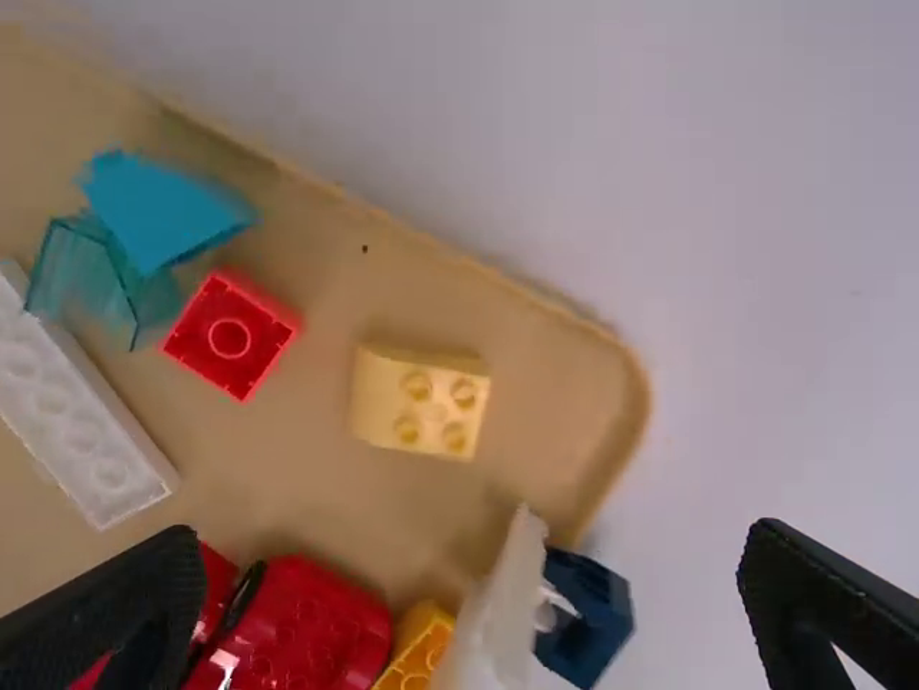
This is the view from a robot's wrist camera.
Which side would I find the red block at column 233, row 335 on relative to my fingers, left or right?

Left

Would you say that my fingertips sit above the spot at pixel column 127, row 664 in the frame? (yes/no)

Yes

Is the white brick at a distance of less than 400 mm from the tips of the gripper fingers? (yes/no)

Yes

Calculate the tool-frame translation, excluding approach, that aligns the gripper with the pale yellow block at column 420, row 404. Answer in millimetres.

Left: 19 mm, down: 32 mm

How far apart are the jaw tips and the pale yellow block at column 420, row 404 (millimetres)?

106 mm

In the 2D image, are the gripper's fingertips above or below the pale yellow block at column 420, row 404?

Below

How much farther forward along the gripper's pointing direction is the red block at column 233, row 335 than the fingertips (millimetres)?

98 mm

